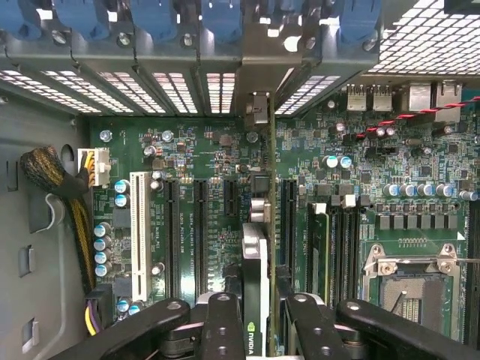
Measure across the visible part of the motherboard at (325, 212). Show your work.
True size: about 27.5 cm
Edge pixels: (93, 198), (468, 221)
Apparent size = sqrt((468 - 93)^2 + (221 - 198)^2) = 376 px
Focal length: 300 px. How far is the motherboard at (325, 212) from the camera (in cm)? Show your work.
Distance from the camera = focal length * true size / apparent size = 300 * 27.5 / 376 = 21.9 cm
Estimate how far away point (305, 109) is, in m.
0.183
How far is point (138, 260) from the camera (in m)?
0.195
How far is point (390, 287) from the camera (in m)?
0.217
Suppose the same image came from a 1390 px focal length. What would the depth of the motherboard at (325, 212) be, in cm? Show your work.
Distance from the camera = focal length * true size / apparent size = 1390 * 27.5 / 376 = 101.7 cm
